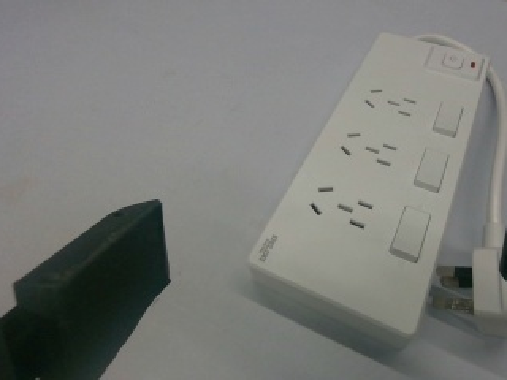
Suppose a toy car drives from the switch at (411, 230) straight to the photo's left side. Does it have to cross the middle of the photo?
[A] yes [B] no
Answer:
A
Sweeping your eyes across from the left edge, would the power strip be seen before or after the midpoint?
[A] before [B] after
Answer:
B
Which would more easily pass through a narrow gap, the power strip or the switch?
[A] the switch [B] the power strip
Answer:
A
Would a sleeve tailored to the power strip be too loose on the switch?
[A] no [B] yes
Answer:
B
